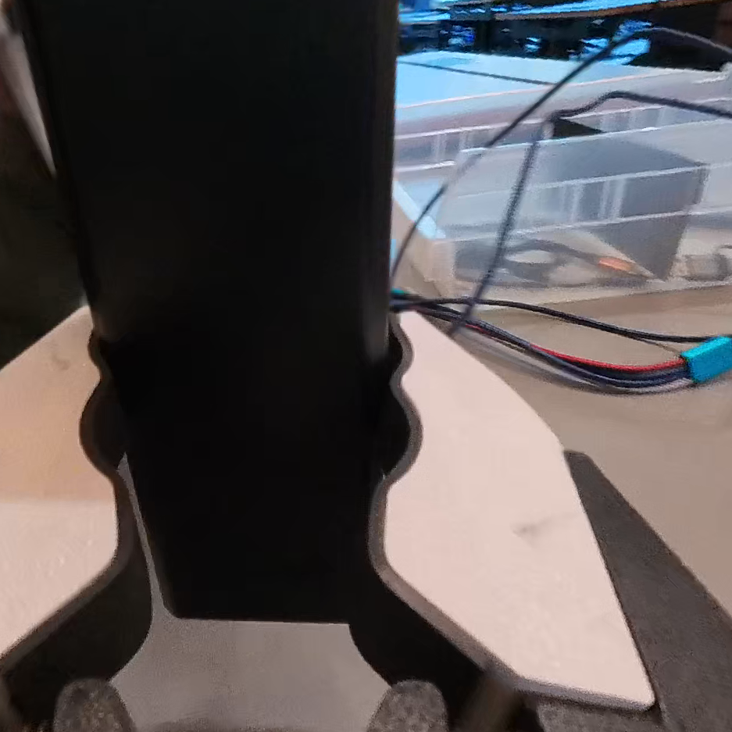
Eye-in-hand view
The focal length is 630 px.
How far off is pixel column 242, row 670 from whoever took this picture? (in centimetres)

19.2 cm

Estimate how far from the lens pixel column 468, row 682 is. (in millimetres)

69 mm

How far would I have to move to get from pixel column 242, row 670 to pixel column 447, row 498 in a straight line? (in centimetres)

14.1 cm

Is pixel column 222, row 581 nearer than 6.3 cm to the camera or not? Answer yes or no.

no

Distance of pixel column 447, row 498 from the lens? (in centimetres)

8.6 cm

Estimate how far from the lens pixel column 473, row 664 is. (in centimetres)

6.8 cm

